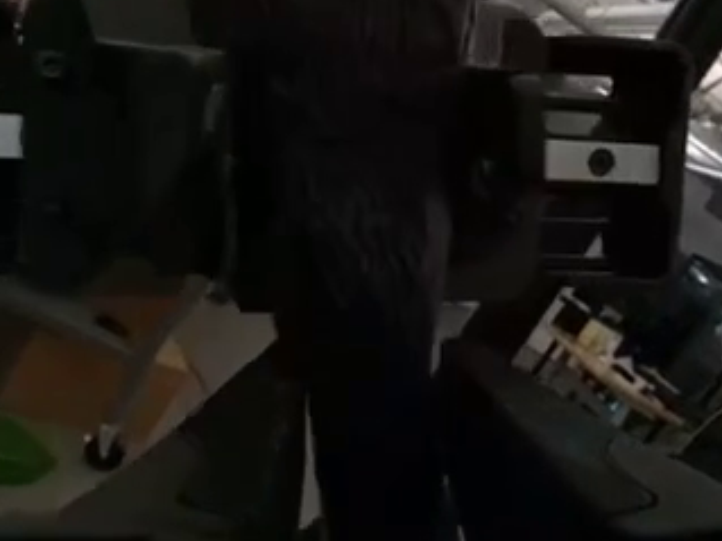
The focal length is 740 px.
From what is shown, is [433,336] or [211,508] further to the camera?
[433,336]

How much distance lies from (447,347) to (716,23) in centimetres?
49.5

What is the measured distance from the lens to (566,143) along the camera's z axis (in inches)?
6.67

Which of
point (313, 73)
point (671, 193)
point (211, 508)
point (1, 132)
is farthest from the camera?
point (671, 193)

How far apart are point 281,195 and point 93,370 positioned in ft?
7.736

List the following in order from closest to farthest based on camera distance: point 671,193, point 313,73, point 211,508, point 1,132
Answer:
point 211,508, point 313,73, point 1,132, point 671,193

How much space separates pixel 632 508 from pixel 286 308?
0.180ft

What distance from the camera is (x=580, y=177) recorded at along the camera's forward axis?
0.172 metres

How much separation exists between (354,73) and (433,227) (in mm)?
24

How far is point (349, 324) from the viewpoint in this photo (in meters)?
0.104

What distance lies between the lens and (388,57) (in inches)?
3.87

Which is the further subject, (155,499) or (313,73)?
(313,73)

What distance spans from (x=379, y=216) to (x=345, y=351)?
0.065 ft

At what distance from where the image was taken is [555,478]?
0.072 m

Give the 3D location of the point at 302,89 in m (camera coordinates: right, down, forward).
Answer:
(-0.008, -0.025, 0.099)

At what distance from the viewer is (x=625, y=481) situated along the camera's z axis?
0.220 ft

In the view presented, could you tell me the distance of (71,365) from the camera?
225.3 cm

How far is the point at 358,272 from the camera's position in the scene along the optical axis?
0.103 metres

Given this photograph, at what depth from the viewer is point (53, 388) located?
2.255m

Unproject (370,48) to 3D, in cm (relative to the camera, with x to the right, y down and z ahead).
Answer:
(0.1, -3.0, 9.8)

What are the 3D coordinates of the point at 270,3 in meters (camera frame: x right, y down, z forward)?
(-0.012, -0.036, 0.097)

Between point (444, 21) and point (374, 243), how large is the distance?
3.1cm
